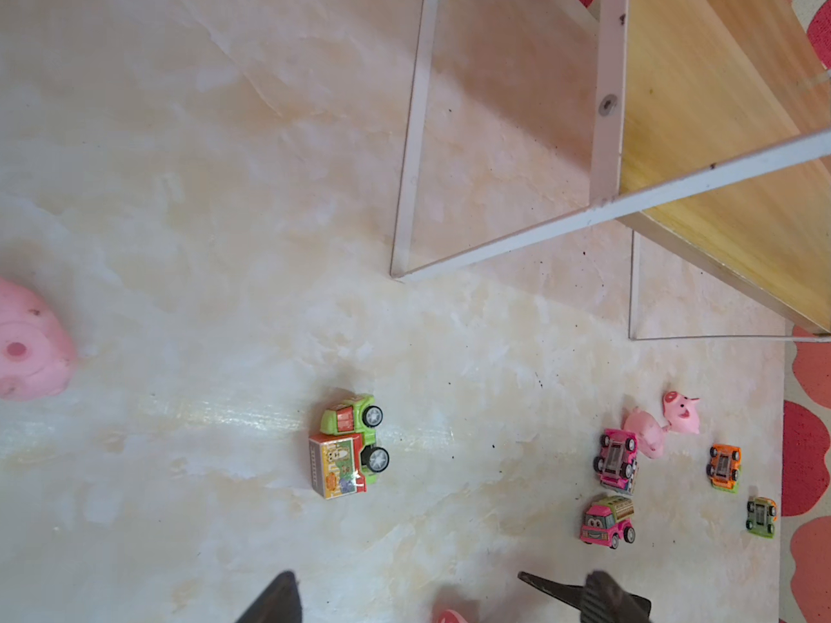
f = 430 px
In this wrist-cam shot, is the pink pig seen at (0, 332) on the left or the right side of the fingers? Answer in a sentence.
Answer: To center on the pink pig seen at (0, 332), the arm must translate left.
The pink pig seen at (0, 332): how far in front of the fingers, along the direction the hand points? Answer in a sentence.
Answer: The remaining forward travel before the fingers are even with the pink pig seen at (0, 332) is 8.1 cm.
